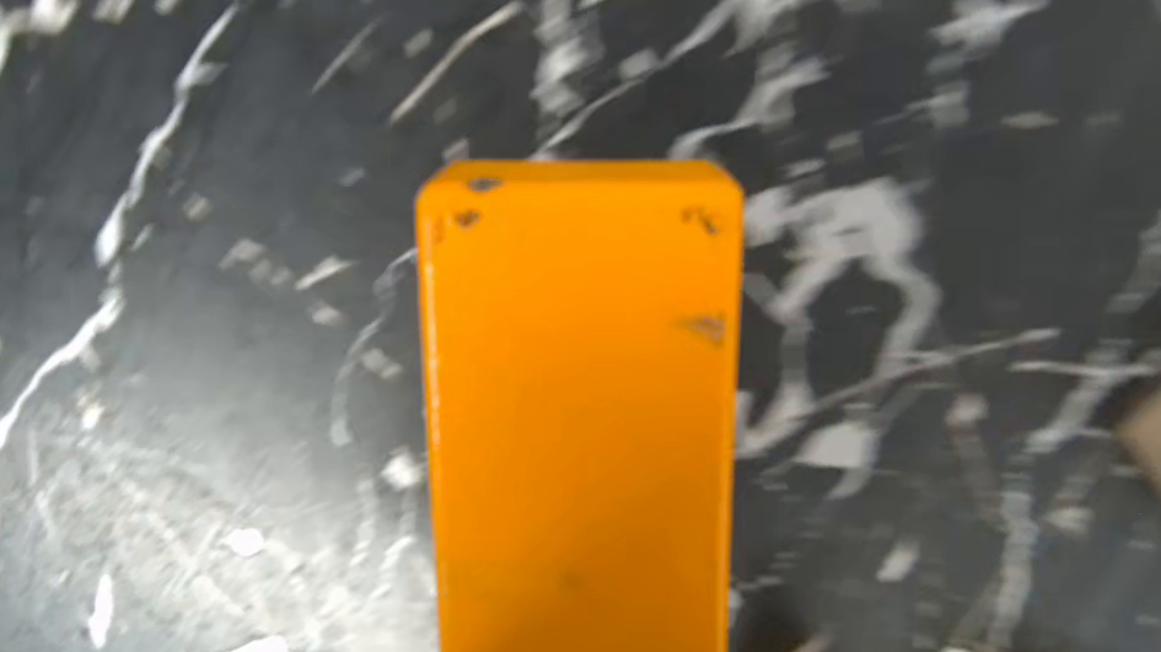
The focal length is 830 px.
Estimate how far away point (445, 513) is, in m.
0.071
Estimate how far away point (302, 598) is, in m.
0.120
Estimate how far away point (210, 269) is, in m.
0.112
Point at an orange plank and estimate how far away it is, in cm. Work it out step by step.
Location: (581, 263)
Edge pixels: (436, 567), (727, 567)
Apparent size = 727 - 436 = 291 px
Physical size ≈ 2.5 cm
Distance = focal length * physical size / apparent size = 830 * 2.5 / 291 = 7.1 cm
